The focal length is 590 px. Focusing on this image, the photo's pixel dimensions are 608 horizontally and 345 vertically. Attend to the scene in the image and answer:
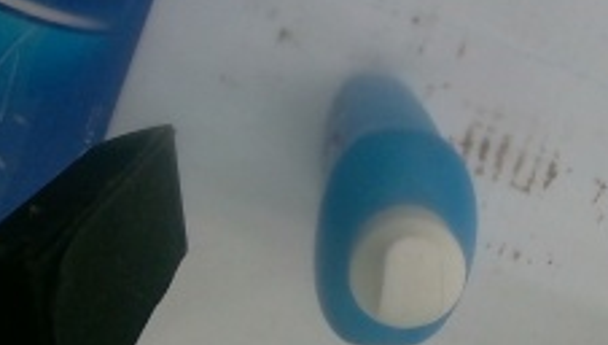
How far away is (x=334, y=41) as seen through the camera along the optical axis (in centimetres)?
33.3

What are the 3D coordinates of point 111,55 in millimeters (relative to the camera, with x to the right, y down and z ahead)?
(-96, -60, 302)

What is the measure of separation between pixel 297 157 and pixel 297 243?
5.4cm

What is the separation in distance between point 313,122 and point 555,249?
0.173 meters

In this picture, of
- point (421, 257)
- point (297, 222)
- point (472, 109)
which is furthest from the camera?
point (297, 222)

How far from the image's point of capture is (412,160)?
181 mm

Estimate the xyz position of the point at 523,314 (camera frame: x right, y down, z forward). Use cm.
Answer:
(14.1, 9.1, 37.3)

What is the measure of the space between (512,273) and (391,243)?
0.780 feet

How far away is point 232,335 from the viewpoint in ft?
1.259

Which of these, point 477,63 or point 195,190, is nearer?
point 477,63

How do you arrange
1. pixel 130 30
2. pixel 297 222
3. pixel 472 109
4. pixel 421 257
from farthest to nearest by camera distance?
1. pixel 297 222
2. pixel 472 109
3. pixel 130 30
4. pixel 421 257

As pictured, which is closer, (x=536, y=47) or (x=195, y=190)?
(x=536, y=47)

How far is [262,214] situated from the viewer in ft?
1.186

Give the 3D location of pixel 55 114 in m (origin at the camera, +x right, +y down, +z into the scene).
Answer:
(-0.108, -0.026, 0.266)

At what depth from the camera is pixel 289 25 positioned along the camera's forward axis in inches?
13.05

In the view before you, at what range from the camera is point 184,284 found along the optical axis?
1.232 ft

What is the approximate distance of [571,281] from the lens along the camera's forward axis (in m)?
0.366

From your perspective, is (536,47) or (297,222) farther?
(297,222)

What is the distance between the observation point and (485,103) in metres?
0.338

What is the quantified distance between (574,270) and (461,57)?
0.156 m

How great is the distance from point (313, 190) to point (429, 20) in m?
0.122

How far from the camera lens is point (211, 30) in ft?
1.095

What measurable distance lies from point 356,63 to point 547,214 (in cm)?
15.2
